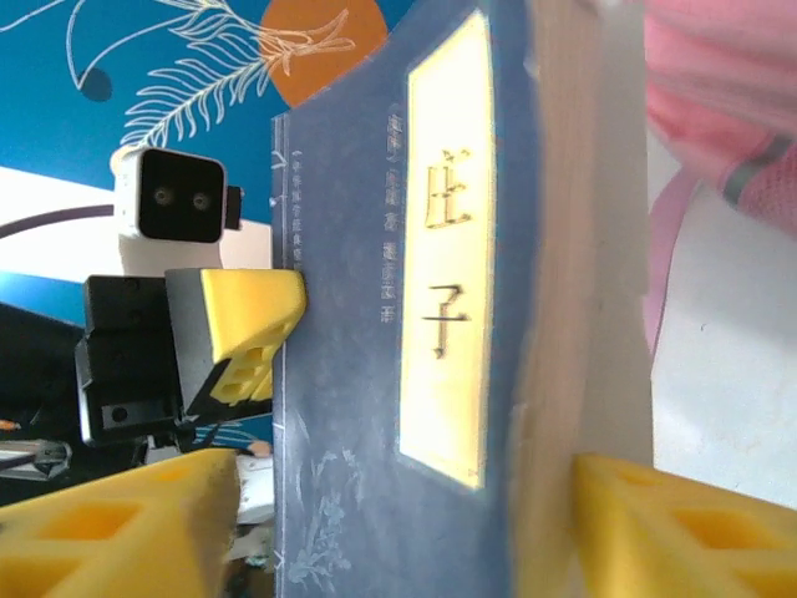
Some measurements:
1. How far to go forward till I'm level with the pink strap?
roughly 275 millimetres
2. do i go right to grab the pink strap?
yes
